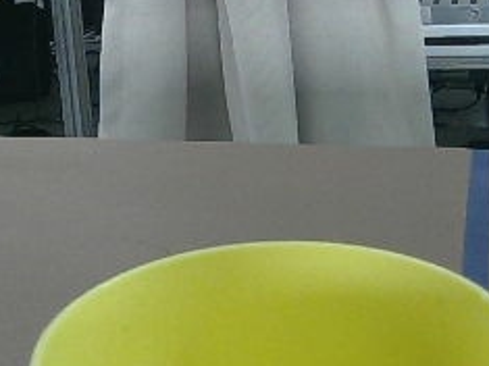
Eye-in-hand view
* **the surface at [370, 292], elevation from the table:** 8cm
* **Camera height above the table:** 16cm
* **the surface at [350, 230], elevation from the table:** 0cm
